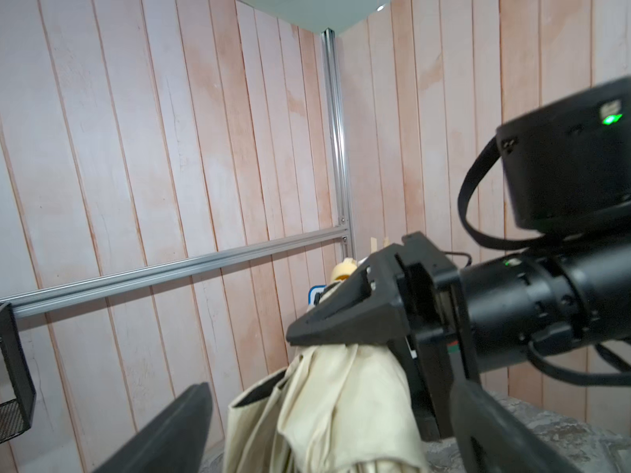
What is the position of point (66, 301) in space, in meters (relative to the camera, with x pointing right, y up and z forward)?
(-0.374, -0.092, 0.423)

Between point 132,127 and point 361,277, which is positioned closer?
point 361,277

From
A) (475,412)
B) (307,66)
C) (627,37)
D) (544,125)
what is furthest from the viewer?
(307,66)

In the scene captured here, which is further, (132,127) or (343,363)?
(132,127)

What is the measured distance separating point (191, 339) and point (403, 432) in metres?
0.562

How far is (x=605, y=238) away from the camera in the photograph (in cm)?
12.3

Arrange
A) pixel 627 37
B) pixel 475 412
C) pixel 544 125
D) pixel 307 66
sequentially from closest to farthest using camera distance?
pixel 475 412 → pixel 544 125 → pixel 627 37 → pixel 307 66

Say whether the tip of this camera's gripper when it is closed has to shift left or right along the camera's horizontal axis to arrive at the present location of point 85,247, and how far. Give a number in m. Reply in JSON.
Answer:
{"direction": "left", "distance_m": 0.379}

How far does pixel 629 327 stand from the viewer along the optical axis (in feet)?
0.366

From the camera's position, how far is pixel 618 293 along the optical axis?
11.1cm

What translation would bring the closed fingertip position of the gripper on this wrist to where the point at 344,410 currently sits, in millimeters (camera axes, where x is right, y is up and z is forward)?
(7, -18, 19)

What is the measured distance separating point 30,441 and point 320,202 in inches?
27.68

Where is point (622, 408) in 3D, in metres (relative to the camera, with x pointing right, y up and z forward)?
(0.583, -0.303, 0.457)

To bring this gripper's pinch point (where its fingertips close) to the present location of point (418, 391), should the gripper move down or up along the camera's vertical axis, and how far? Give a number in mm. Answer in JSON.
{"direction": "down", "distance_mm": 26}

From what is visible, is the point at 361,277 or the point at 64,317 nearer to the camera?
the point at 361,277

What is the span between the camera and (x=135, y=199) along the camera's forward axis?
0.500 meters

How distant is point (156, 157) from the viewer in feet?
1.712

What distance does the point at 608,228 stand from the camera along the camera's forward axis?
12.1cm

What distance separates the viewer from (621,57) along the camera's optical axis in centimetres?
42.5

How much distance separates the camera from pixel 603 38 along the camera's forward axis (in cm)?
43.7

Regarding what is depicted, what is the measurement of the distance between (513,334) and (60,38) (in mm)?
665

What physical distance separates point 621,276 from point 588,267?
0.012 meters

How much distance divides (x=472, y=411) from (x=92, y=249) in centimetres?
56.8

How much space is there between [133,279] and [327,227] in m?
0.508

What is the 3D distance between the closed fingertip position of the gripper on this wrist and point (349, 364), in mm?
34

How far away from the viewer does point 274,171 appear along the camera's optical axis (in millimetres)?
698

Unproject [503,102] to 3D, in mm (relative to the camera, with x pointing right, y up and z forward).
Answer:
(403, 268, 546)
